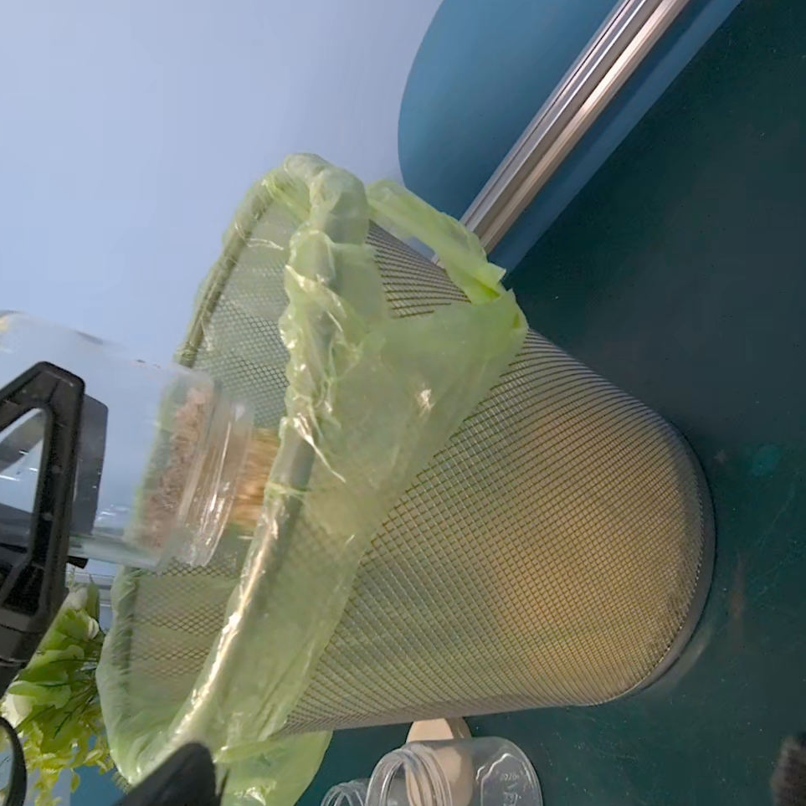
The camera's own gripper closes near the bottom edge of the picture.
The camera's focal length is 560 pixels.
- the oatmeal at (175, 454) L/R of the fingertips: left
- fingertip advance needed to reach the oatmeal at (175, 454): 138 mm
